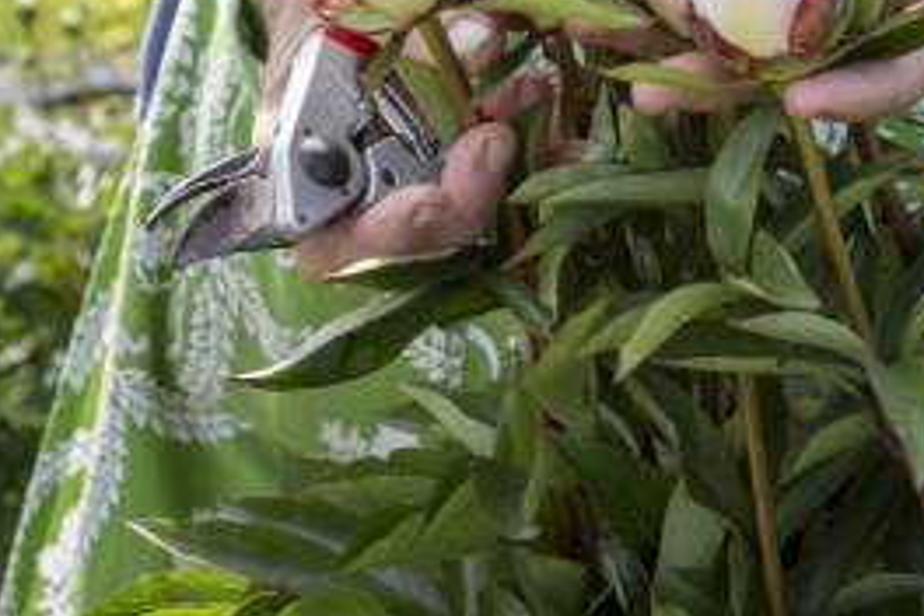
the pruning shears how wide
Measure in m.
0.05 m
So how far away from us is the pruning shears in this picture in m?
1.24 m
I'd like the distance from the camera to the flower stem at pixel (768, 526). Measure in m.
1.17 m
